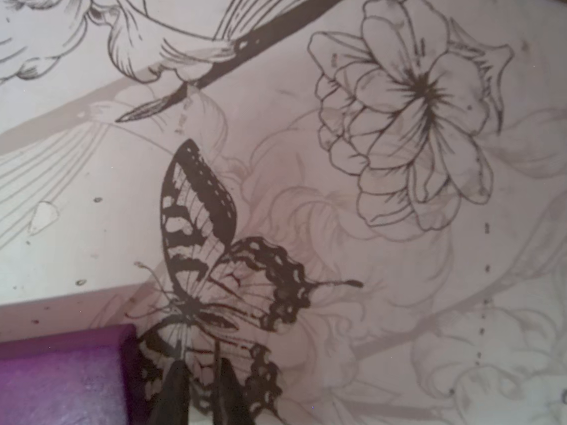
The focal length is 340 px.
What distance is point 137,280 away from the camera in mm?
99

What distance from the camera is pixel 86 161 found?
0.309 feet

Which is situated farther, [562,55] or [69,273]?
[562,55]

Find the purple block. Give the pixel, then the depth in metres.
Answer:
(29, 392), 0.081 metres

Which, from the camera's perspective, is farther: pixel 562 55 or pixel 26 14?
pixel 562 55

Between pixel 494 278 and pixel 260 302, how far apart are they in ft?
0.218

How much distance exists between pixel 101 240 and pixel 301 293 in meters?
0.063

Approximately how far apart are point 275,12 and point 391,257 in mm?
77

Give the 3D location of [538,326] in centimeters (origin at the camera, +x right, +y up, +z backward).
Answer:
(6.9, -2.9, -11.8)

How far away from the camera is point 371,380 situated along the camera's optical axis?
11.2 cm

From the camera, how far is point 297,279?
107 mm

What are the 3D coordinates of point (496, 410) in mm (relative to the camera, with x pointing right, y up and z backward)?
(57, -52, -118)

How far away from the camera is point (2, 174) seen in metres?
0.090

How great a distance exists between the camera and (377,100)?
108 mm

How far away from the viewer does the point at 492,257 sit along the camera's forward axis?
0.115 meters

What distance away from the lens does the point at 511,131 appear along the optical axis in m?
0.114
